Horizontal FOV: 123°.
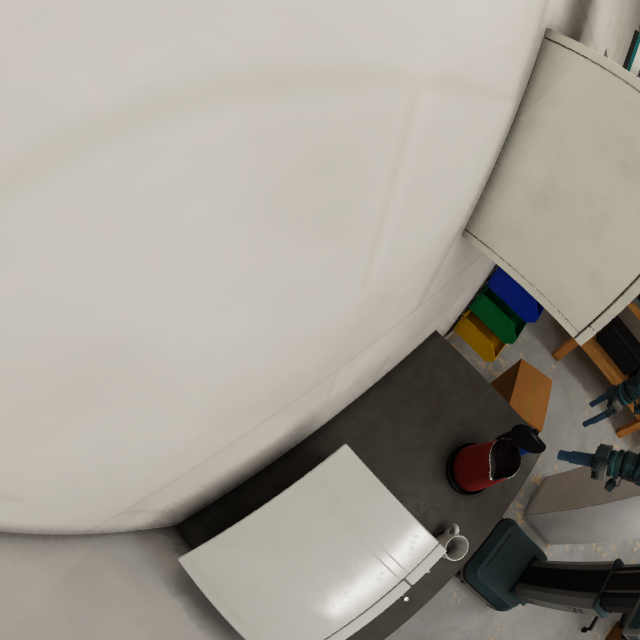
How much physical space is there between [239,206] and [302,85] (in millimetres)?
71

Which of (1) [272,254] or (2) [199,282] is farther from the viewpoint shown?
(1) [272,254]

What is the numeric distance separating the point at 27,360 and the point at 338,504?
597mm

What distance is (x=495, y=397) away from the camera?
985 millimetres

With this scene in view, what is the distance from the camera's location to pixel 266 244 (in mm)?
182

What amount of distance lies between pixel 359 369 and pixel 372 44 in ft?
1.952

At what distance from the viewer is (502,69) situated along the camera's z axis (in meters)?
0.183

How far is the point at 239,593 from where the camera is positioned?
406mm

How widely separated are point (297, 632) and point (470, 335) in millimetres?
1549

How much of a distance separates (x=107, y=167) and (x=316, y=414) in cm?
67.8

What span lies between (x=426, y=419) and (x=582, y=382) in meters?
2.455

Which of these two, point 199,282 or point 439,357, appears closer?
point 199,282

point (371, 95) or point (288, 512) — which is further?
point (288, 512)

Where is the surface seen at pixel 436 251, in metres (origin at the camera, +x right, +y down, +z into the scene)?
(0.179, -0.105, 0.427)

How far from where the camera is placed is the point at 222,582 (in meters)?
0.416

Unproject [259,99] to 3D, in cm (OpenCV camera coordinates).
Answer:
(-2.7, -9.8, 10.6)

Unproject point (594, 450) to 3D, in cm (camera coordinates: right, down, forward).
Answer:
(243.1, 115.6, 166.9)

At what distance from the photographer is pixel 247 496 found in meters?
0.751

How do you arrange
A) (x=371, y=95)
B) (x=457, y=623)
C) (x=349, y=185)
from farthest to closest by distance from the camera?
(x=457, y=623) → (x=349, y=185) → (x=371, y=95)

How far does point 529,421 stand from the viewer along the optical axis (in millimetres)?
1384

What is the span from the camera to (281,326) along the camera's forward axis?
27.1 cm

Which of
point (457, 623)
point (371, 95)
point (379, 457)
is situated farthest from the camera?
point (457, 623)

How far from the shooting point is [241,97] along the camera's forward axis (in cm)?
10.0
